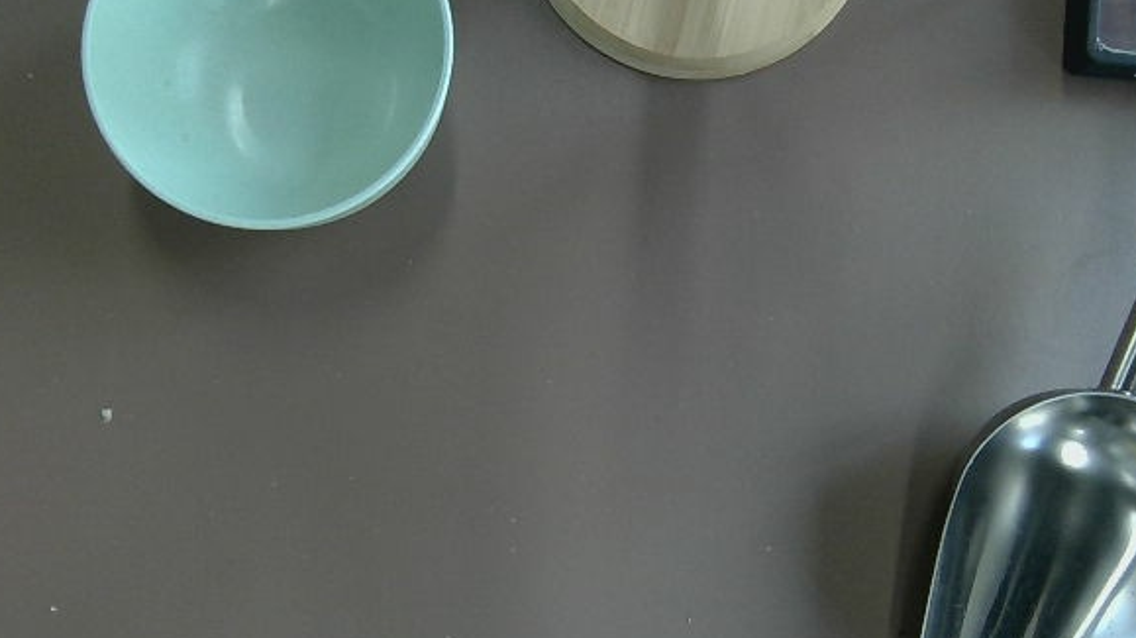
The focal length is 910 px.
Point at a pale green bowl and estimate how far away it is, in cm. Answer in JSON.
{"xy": [263, 53], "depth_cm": 37.3}
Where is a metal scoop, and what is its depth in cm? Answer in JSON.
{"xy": [1048, 584], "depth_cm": 34.2}
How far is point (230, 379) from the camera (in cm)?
37.9
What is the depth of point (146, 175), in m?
0.328
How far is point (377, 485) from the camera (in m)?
0.376
